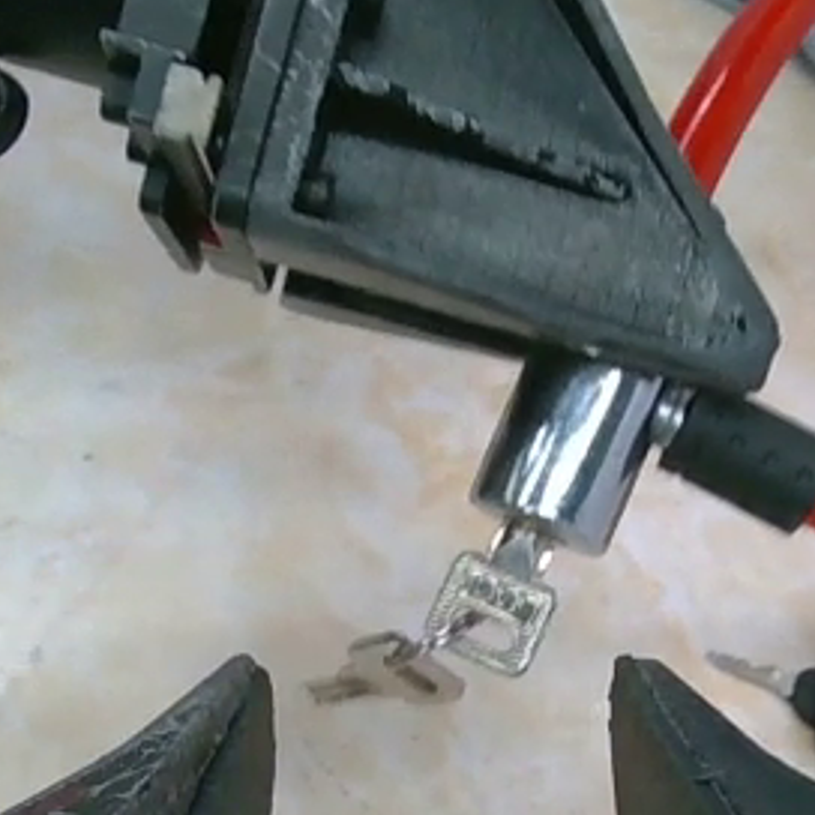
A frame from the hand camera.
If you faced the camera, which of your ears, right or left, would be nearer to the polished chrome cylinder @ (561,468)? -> left
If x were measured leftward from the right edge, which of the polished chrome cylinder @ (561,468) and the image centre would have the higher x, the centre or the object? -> the centre
